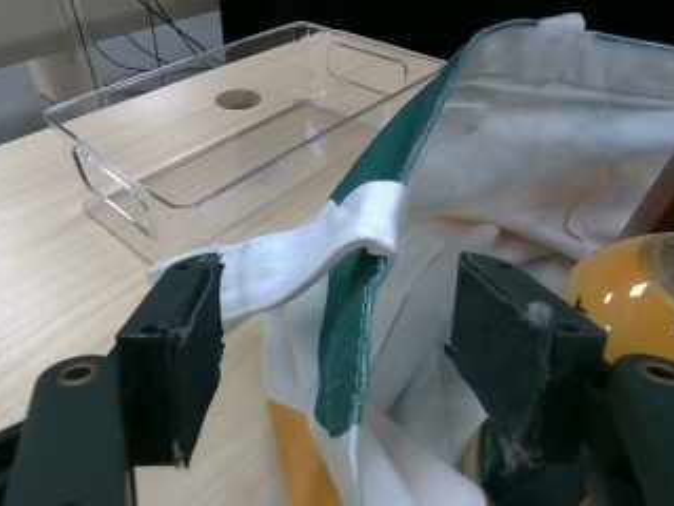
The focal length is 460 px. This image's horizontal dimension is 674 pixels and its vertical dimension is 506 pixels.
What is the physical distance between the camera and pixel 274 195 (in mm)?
354

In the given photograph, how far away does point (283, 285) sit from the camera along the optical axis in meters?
0.122

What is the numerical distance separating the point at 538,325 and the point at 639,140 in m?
0.245

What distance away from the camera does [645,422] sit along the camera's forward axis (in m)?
0.058

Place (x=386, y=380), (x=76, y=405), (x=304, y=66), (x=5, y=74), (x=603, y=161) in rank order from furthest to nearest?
(x=5, y=74) > (x=304, y=66) > (x=603, y=161) > (x=386, y=380) > (x=76, y=405)

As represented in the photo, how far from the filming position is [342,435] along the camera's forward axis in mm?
101

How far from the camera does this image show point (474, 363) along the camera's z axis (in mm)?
97

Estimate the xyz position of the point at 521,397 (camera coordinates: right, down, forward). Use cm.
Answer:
(3.1, 2.5, 8.0)

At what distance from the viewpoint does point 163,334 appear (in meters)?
0.068

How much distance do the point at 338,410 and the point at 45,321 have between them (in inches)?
8.75

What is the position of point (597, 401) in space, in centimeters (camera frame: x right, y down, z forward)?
(3.8, 2.2, 6.9)

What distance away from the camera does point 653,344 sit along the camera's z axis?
0.362 ft

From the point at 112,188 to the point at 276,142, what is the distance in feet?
0.488

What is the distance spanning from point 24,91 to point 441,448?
222.4 cm

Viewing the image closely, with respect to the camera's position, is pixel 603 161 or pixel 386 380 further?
pixel 603 161

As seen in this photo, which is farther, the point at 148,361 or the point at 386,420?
the point at 386,420

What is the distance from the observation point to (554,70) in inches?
9.23

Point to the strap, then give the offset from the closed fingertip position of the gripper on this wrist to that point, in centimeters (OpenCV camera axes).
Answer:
(319,247), offset (-0.5, -0.9, -0.2)
